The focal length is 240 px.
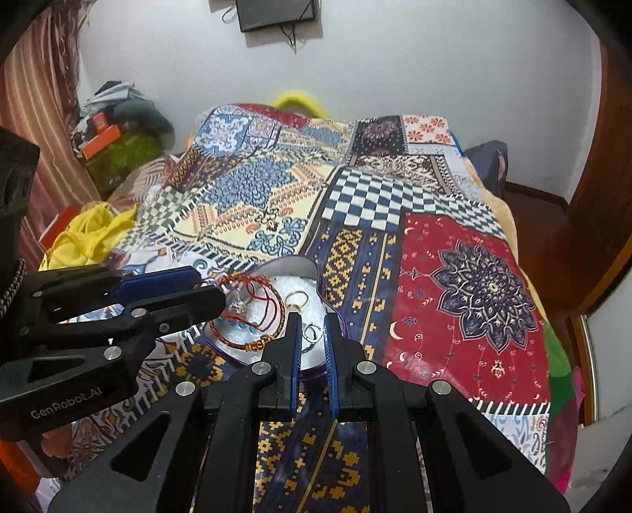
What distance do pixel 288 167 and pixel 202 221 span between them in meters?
0.136

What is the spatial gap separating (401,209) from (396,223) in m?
0.035

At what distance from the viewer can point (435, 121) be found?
521 mm

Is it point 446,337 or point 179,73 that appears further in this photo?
point 179,73

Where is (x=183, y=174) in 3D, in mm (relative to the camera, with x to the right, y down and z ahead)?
(-274, -191, 466)

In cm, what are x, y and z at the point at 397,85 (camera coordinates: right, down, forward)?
(46.0, -90.1, 95.6)

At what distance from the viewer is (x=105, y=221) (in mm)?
527

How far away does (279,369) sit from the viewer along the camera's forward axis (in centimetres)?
8.0

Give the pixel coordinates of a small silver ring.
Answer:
(311, 331)

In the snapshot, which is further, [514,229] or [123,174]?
[123,174]

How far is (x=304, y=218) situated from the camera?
0.258 metres

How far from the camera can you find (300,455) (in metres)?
0.112

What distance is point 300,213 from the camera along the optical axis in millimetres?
262

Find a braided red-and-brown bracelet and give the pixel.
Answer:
(252, 345)

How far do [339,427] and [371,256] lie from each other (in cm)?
14.7

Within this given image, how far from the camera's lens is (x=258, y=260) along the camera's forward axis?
23.5 centimetres

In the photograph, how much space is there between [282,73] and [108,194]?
1.391 m

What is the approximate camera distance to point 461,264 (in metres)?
0.190

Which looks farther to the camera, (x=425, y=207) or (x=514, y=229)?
(x=514, y=229)

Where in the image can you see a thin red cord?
(249, 281)
